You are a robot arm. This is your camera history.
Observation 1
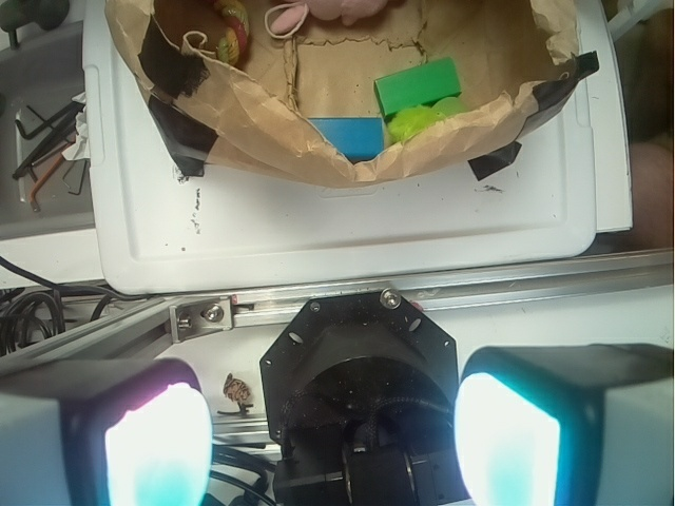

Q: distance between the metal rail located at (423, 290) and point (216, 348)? 198 mm
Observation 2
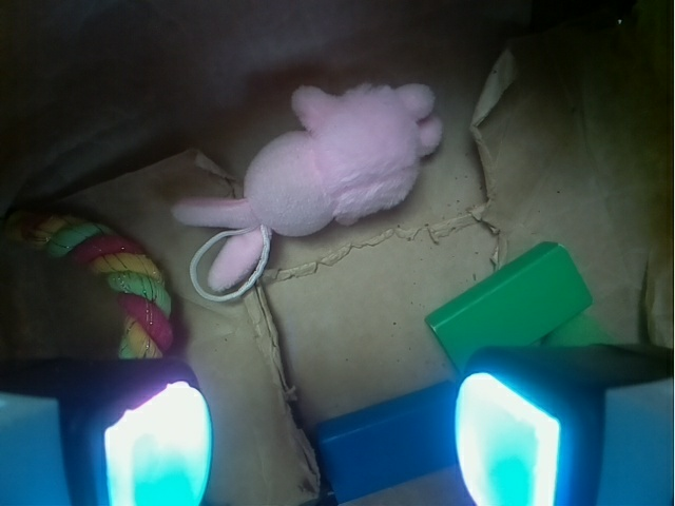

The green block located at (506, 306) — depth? 136 mm
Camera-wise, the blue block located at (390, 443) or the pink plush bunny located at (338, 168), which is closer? the pink plush bunny
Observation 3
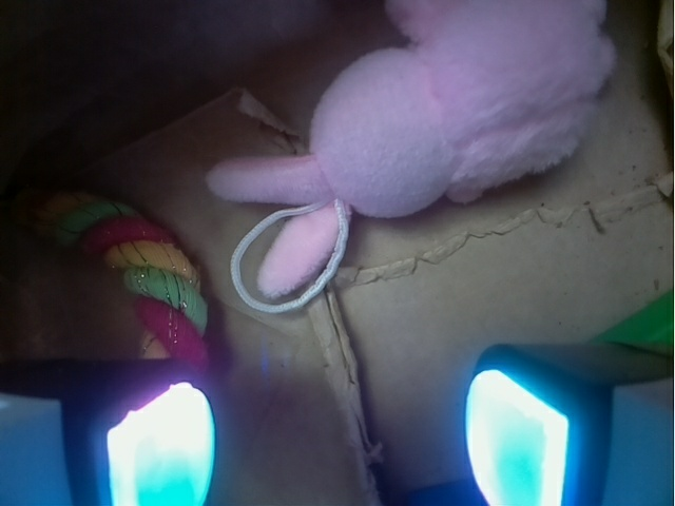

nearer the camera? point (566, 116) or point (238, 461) point (566, 116)
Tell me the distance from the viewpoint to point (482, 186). 81 mm
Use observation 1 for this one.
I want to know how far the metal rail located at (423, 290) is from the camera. 289 mm
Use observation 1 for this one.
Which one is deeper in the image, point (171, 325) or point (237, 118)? point (171, 325)
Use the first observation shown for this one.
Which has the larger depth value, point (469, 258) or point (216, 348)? point (216, 348)
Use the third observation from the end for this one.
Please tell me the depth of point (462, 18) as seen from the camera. 267 mm
